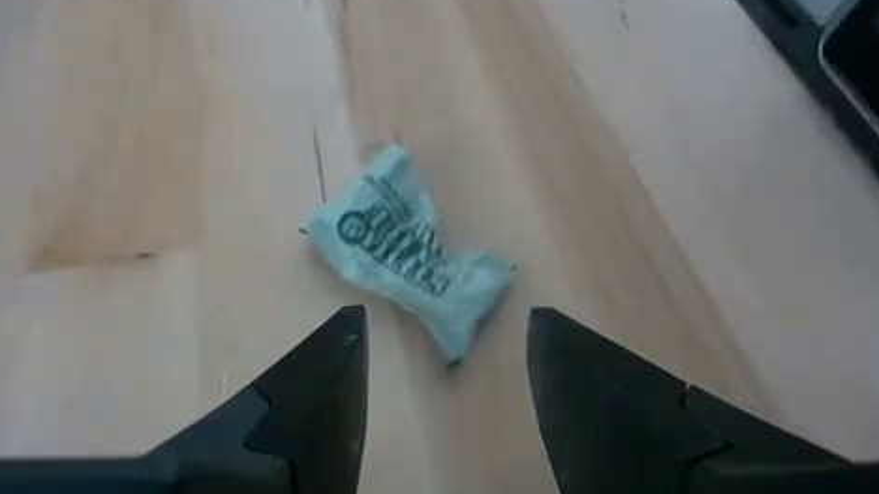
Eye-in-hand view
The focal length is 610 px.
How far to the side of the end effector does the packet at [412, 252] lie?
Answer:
left: 0.6 cm
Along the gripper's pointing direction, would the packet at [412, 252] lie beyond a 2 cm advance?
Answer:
yes
